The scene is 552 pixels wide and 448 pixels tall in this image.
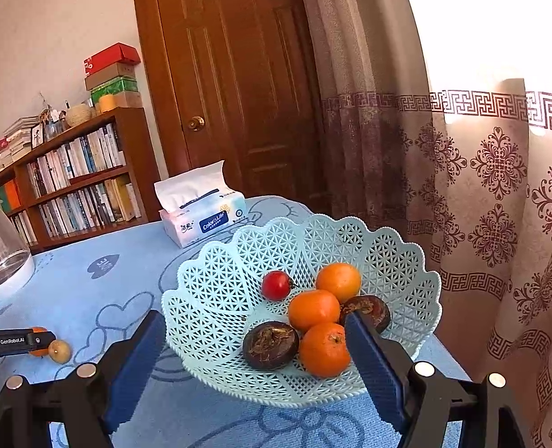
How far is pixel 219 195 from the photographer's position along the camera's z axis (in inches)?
17.25

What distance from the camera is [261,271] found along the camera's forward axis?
28.3 cm

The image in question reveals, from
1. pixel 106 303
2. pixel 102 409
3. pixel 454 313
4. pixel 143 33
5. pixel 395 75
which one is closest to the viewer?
pixel 102 409

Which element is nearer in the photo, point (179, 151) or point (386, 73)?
point (386, 73)

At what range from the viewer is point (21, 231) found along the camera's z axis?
48.08 inches

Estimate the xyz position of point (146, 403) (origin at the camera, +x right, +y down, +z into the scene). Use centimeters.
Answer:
(-9.7, 13.7, 16.3)

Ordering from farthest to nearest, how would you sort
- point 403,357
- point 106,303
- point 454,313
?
point 454,313 → point 106,303 → point 403,357

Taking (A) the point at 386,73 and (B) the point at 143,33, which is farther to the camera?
(B) the point at 143,33

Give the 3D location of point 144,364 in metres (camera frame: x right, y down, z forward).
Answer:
(-0.047, 0.051, 0.082)

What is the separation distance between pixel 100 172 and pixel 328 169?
1.030 metres

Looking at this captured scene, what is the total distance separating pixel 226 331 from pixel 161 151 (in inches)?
48.95

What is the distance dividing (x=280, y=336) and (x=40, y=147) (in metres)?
1.508

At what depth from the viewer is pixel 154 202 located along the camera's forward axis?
119.3 centimetres

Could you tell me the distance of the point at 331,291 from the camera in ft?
0.744

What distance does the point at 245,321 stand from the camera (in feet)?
0.788

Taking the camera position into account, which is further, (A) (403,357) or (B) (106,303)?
(B) (106,303)

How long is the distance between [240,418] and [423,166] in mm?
827

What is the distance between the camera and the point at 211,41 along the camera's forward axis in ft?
3.494

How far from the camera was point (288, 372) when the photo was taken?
0.184 m

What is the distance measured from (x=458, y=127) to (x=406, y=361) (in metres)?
0.534

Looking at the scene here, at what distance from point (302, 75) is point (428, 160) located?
0.709 m

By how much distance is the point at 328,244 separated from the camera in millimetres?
289

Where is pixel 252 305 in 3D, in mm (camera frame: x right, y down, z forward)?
(-22, 78, 259)
